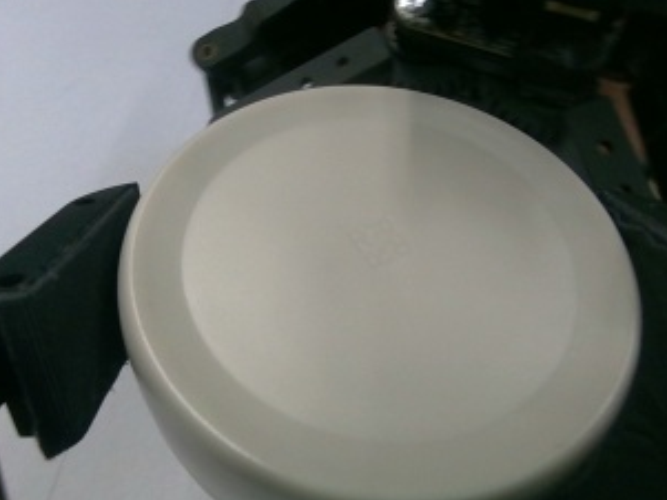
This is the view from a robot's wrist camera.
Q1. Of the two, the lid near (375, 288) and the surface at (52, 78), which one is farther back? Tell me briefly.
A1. The surface at (52, 78) is further.

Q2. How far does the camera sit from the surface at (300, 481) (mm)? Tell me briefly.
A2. The camera is 59 mm from the surface at (300, 481).

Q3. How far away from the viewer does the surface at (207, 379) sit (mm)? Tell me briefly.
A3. 66 mm from the camera.

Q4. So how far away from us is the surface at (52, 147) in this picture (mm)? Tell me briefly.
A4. I'd say 295 mm.

